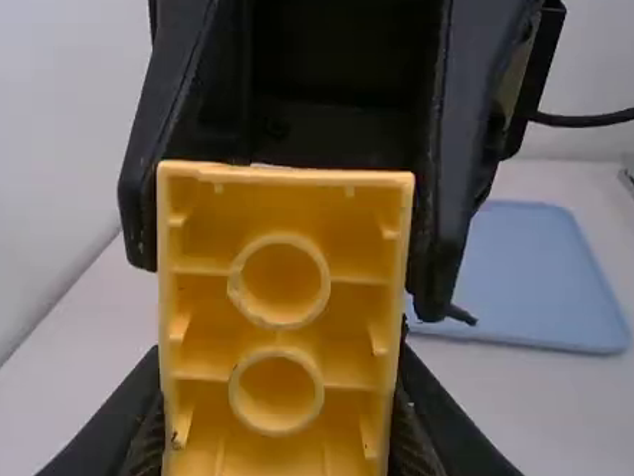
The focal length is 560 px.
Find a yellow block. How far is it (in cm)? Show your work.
Location: (282, 261)
Edges: (161, 326), (399, 339)
Span in pixels = sqrt((399 - 161)^2 + (339 - 326)^2) = 238 px
Physical span: about 3.2 cm
Depth = focal length * physical span / span in pixels = 560 * 3.2 / 238 = 7.5 cm
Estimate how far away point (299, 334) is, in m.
0.077
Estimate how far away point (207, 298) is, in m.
0.076
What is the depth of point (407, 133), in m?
0.140
